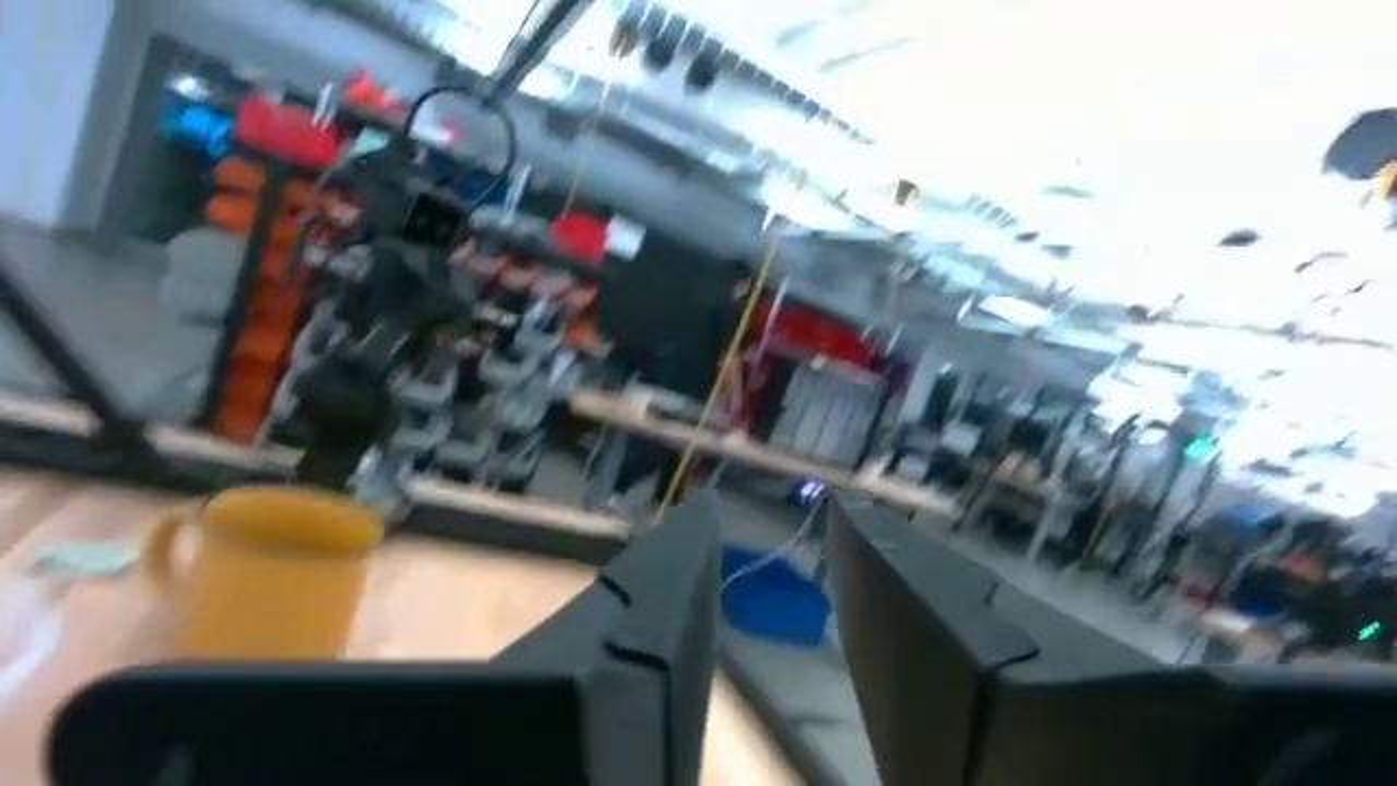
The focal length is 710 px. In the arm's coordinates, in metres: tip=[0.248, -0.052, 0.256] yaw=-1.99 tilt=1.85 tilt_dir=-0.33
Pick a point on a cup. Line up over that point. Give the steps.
Cup: pixel (265, 592)
Going straight down, the gripper lands: below the picture
Error right in the picture ≈ -0.219 m
Error up in the picture ≈ 0.302 m
Picture right, in the arm's axes = (cos(yaw), sin(yaw)) = (cos(-1.99), sin(-1.99)) = (-0.407, -0.913)
Picture up, in the arm's axes = (-sin(yaw), cos(yaw)) = (0.913, -0.407)
Move = error right · picture right + error up · picture up = -0.219 · (-0.407, -0.913) + 0.302 · (0.913, -0.407) = (0.365, 0.077) m
Goal = tip + move = (0.248, -0.052) + (0.365, 0.077) = (0.613, 0.025) m
Distance to move = √(0.365² + 0.077²) = 0.373 m
Already lined up (within 0.02 m)? 0.373 ≥ 0.02, so no
